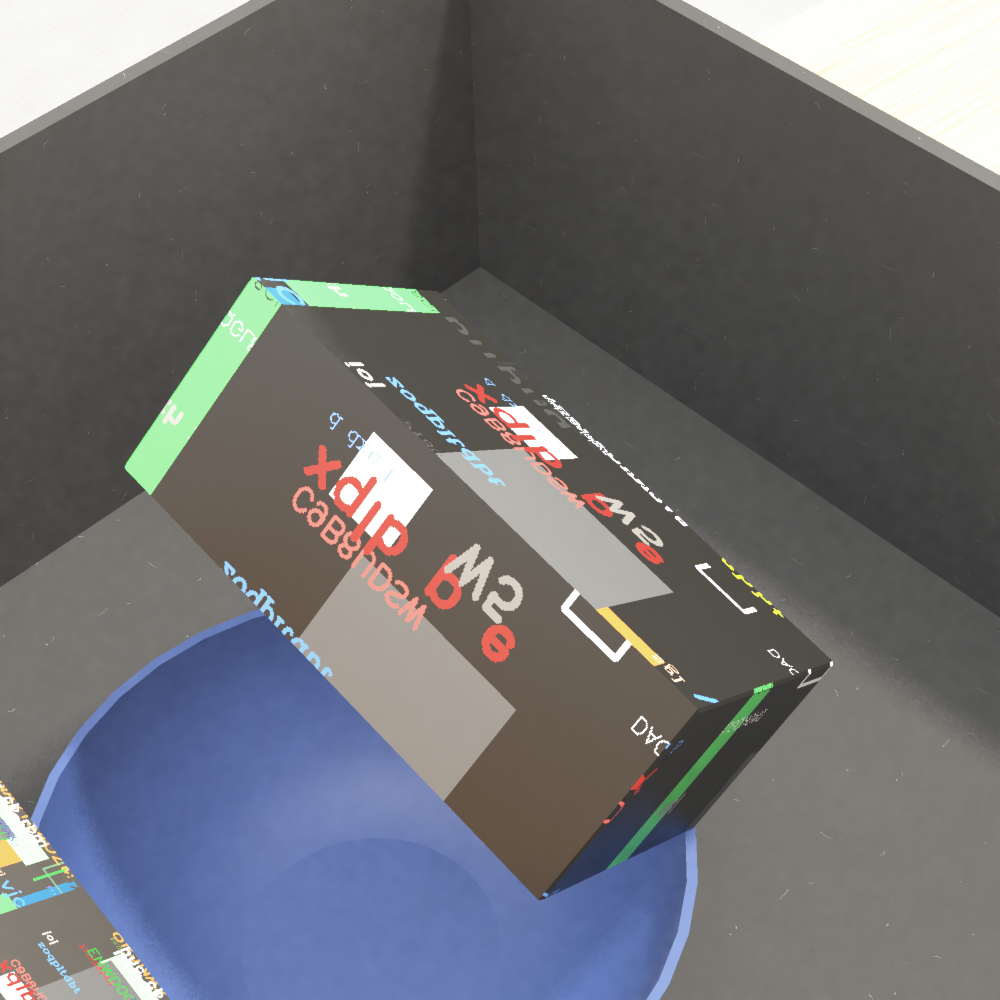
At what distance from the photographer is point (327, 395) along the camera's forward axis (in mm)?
545

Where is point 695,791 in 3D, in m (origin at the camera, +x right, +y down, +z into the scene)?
(0.051, 0.077, 0.571)

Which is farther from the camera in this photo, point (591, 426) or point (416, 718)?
point (591, 426)

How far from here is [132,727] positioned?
0.653m

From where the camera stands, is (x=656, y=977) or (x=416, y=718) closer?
(x=416, y=718)

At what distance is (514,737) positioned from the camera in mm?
526

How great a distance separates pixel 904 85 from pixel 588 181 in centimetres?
22.7

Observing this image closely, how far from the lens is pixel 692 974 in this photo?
2.105 feet

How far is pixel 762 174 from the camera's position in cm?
69.4

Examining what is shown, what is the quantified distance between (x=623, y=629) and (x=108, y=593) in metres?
0.283

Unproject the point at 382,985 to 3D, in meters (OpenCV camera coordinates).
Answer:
(-0.034, 0.143, 0.637)

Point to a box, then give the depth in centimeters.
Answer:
(473, 573), 52.9 centimeters

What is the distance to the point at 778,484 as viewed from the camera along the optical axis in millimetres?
772

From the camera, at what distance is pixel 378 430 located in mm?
539

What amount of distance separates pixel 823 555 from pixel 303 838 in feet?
0.682

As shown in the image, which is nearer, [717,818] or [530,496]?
[530,496]

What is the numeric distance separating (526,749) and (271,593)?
8.1 centimetres

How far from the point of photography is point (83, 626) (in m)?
0.735
